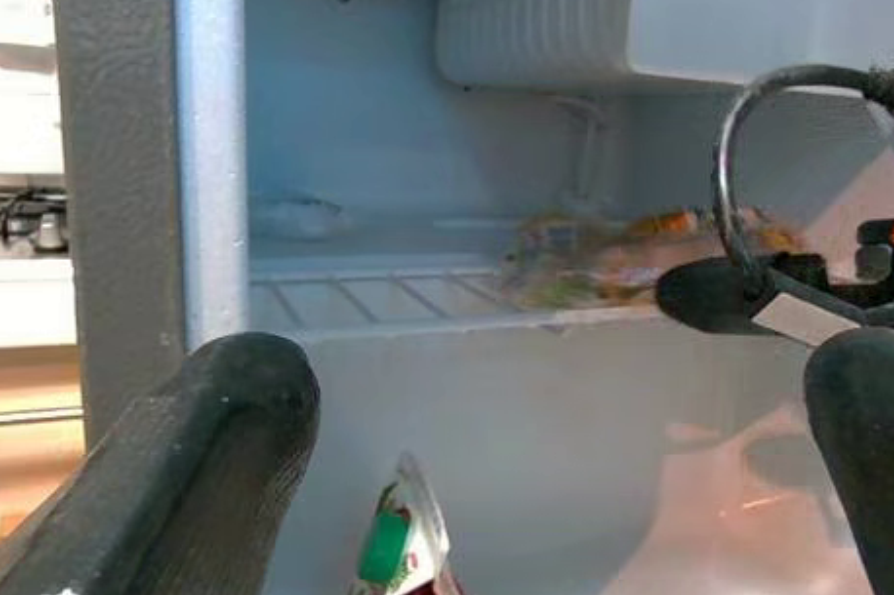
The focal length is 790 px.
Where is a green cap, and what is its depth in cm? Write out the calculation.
Position in the image: (387, 537)
Opposite edges: (375, 584), (393, 514)
Size in pixels = sqrt((393 - 375)^2 + (584 - 514)^2) = 72 px
Physical size ≈ 3.0 cm
Depth = focal length * physical size / size in pixels = 790 * 3.0 / 72 = 32.9 cm
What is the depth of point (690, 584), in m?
0.443
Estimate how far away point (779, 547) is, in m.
0.468
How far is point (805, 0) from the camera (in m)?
0.355
